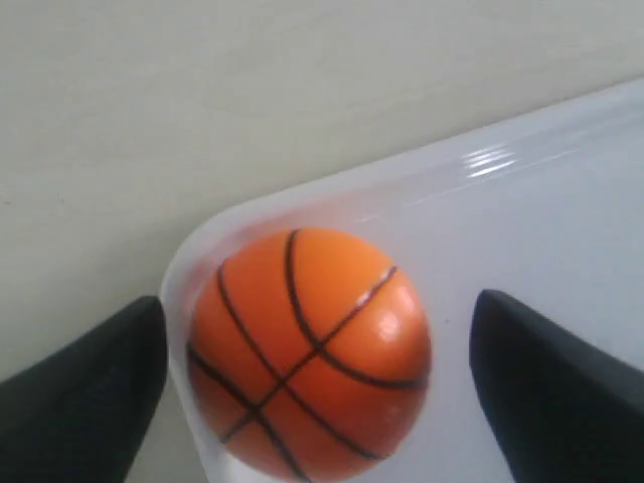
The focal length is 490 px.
Measured from the fingertips, the orange ball at pixel (309,351) is 23 mm away.
